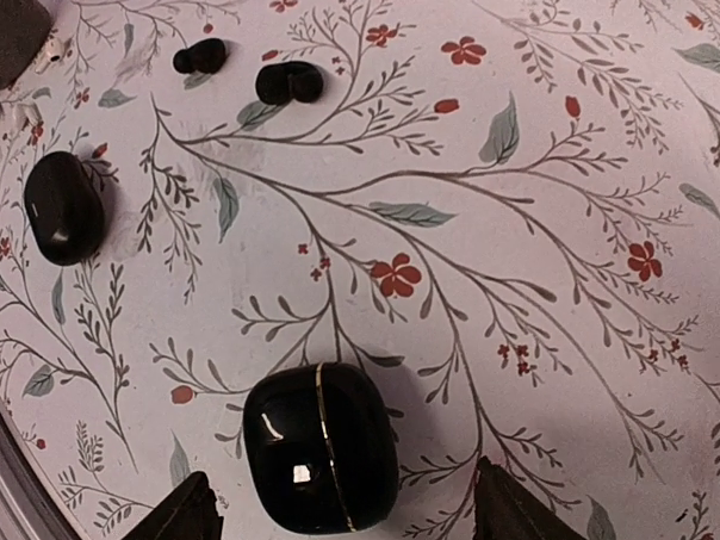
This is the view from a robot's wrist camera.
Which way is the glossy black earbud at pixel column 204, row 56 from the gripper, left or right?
Left

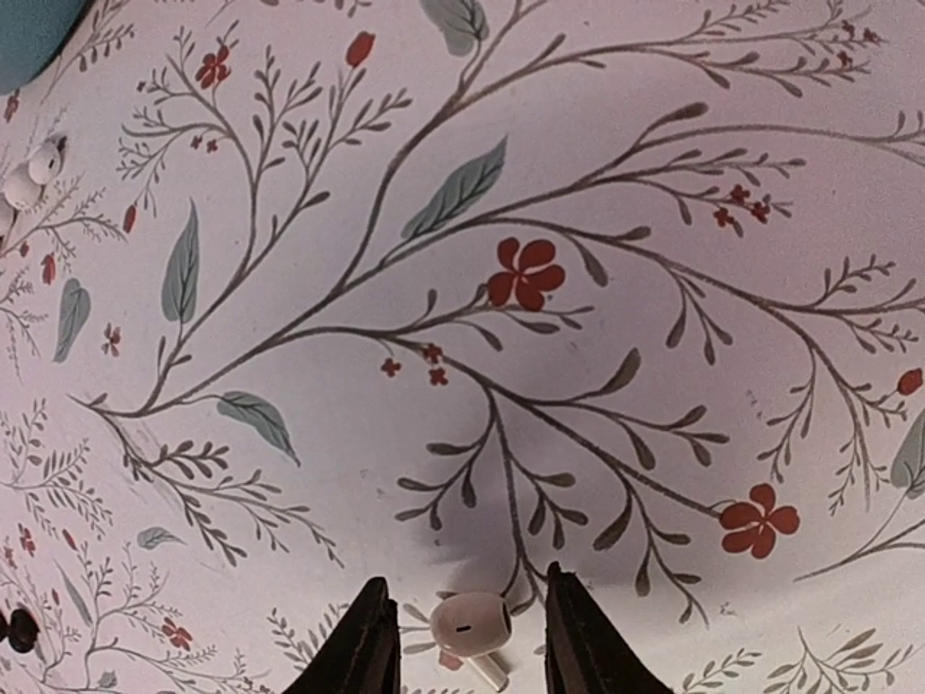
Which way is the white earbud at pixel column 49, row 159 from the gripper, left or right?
Left

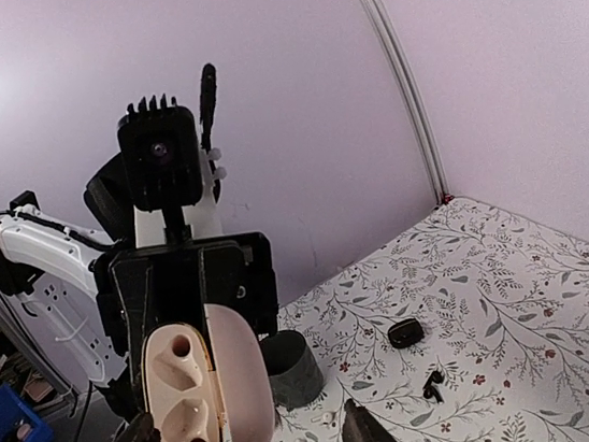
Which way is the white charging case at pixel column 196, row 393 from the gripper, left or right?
Left

